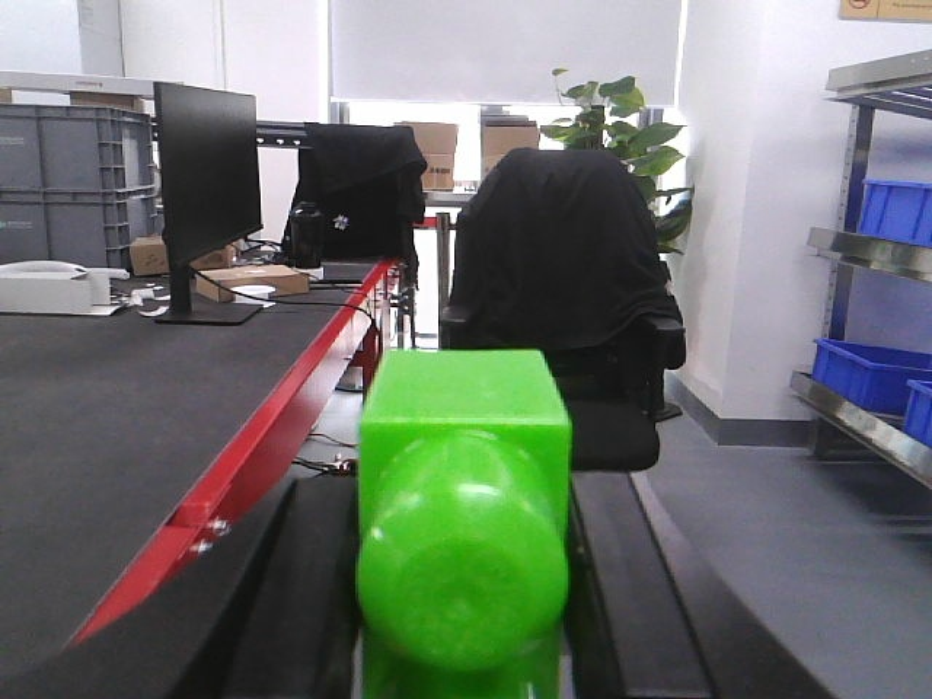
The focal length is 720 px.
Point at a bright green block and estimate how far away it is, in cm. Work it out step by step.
Position in the image: (463, 455)
Endpoints: (359, 523), (565, 527)
Size in the image = √((565 - 359)² + (527 - 523)²) = 206 px
Real size ≈ 2.6 cm
Distance = focal length · real size / size in the image = 720 · 2.6 / 206 = 9.1 cm
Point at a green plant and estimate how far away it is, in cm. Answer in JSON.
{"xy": [606, 105], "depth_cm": 323.6}
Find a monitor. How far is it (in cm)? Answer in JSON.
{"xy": [206, 127], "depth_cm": 141.0}
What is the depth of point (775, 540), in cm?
220.0
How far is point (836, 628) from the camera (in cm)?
180.6
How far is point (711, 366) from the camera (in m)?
2.927
